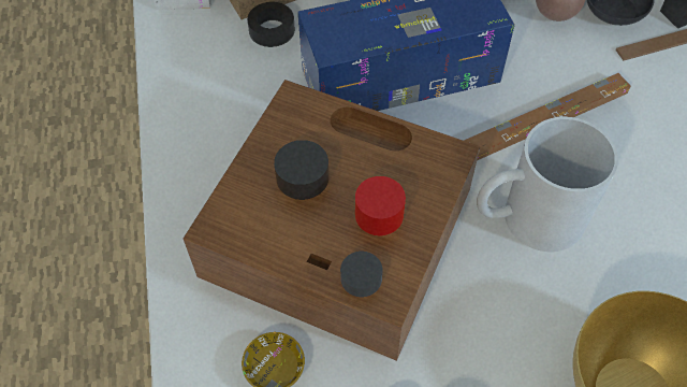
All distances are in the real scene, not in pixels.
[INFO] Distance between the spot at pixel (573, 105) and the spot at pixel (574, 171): 10.9 cm
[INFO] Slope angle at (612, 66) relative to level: 0 deg
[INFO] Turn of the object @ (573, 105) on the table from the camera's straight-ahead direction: 63 deg
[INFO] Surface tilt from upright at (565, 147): 0 deg
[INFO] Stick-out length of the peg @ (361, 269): 1.5 cm
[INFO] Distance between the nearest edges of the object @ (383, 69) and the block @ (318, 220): 1.5 cm
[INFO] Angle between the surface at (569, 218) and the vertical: 0 deg
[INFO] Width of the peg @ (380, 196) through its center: 4.3 cm
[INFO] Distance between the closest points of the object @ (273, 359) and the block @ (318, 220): 2.2 cm
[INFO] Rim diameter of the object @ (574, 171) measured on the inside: 7.5 cm
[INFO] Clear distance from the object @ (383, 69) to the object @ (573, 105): 5.6 cm
